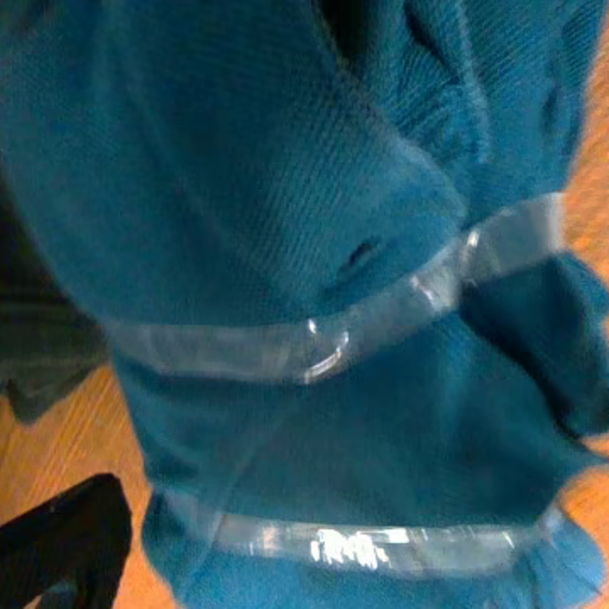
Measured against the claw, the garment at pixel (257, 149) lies left.
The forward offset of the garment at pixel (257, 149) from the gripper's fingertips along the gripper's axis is 17 millimetres.
